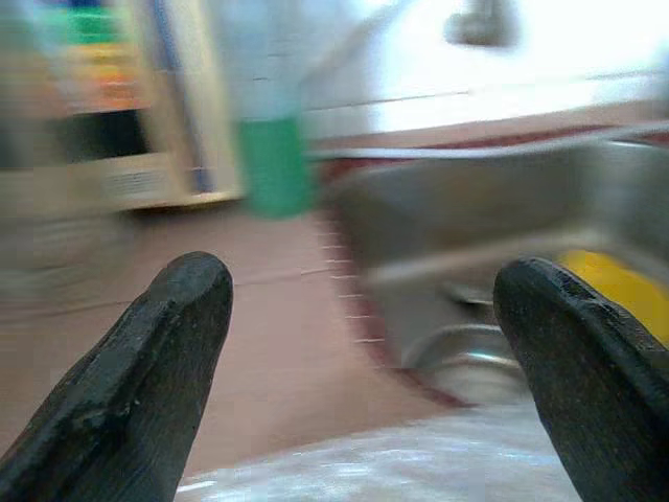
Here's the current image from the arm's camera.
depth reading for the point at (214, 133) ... 0.304 m
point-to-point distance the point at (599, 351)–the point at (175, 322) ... 0.070 m
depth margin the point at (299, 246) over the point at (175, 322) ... 0.235 m
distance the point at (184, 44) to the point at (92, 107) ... 0.074 m
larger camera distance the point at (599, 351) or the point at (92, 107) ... the point at (92, 107)
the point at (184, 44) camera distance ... 0.269 m
